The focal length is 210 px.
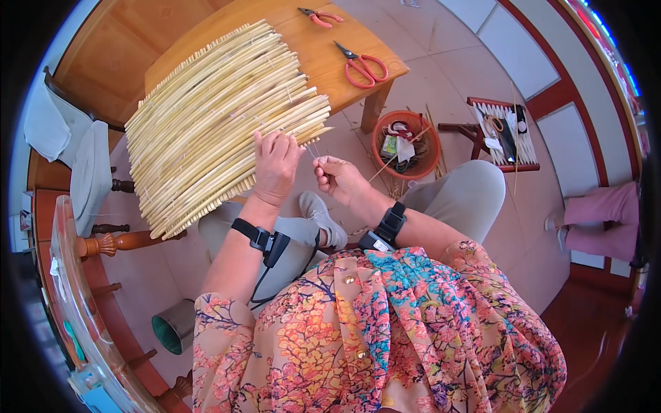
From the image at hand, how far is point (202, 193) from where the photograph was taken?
1.249ft

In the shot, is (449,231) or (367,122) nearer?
(449,231)

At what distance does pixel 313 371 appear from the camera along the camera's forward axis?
0.157m

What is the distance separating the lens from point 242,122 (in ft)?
1.219

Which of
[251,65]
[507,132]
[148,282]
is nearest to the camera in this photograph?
[251,65]

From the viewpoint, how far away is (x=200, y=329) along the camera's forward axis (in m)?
0.216

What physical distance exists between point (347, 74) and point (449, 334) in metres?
0.457

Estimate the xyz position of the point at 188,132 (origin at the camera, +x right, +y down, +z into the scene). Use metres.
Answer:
(-0.324, -0.161, 0.377)

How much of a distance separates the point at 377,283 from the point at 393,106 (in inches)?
33.60

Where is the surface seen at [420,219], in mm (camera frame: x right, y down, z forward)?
(149, 25, 333)

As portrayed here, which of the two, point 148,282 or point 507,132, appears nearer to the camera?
point 507,132

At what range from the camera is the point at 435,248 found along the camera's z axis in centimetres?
30.7

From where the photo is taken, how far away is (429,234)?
31.4cm

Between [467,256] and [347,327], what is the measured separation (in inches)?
8.27

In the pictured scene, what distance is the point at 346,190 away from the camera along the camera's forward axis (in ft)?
1.263

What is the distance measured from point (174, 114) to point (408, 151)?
0.779 meters

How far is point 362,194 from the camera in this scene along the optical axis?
37.3cm

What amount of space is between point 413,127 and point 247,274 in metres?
0.781

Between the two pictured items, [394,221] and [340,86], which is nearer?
[394,221]

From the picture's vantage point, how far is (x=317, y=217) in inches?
29.00

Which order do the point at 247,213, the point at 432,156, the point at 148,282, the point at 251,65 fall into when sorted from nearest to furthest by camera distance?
the point at 247,213, the point at 251,65, the point at 432,156, the point at 148,282

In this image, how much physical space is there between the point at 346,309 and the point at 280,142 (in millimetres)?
262

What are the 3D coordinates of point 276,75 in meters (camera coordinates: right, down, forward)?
(-0.116, -0.268, 0.372)
